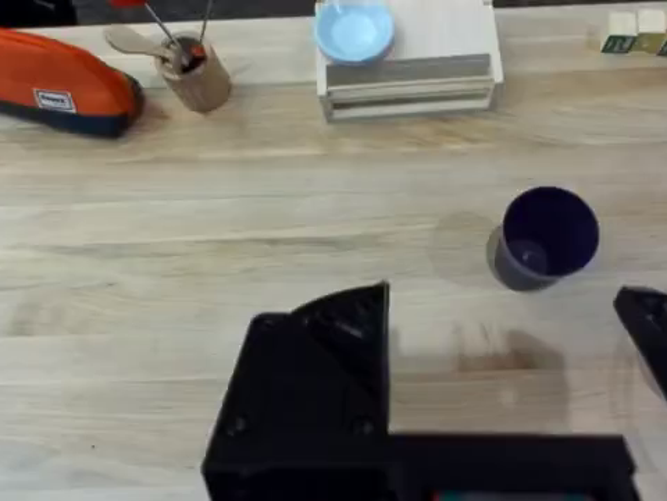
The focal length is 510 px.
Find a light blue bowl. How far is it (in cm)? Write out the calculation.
Pixel: (355, 28)
Endpoints: (314, 32), (393, 32)
Size in pixels = 393 - 314 = 79 px
Physical size ≈ 7.8 cm
Distance from the camera = focal length * physical size / size in pixels = 510 * 7.8 / 79 = 50.4 cm
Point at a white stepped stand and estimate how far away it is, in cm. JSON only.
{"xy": [409, 70], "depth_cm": 51.7}
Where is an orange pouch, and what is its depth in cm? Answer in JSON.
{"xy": [34, 84], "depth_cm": 50.3}
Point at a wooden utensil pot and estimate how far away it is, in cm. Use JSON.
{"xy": [199, 77], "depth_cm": 50.9}
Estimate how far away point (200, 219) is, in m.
0.523
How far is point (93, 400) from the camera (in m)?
0.475
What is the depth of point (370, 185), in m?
0.527
